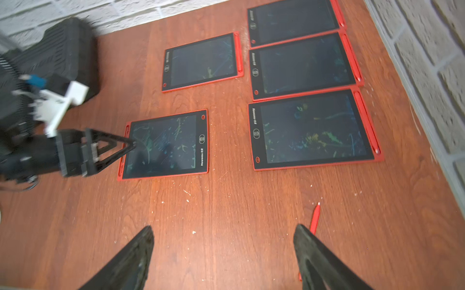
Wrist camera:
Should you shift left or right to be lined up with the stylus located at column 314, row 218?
right
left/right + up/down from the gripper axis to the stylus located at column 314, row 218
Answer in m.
right by 0.150 meters; down by 0.143 meters
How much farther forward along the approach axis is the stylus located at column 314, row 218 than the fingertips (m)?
0.132 meters
